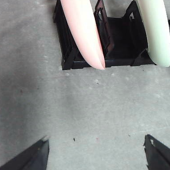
the rack seen at (121, 36) camera depth - 46.0 centimeters
estimated depth of the point at (165, 139) - 40.8 centimeters
Euclidean distance the point at (165, 139) to the rack seen at (121, 36) - 24.6 centimeters
further back: the point at (57, 55) or the point at (87, 23) - the point at (57, 55)
